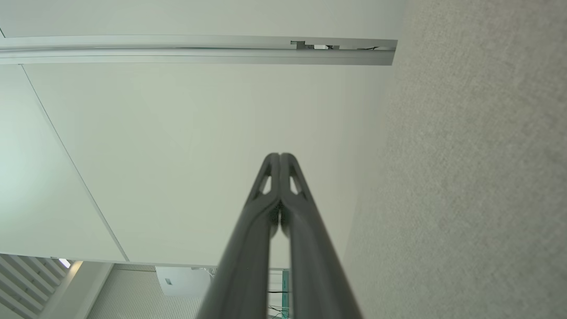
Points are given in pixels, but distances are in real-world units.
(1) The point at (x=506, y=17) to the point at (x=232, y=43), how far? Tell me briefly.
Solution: Close to 22 in.
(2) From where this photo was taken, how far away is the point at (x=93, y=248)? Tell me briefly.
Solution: It's about 47 in away.
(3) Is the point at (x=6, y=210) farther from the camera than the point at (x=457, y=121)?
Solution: yes
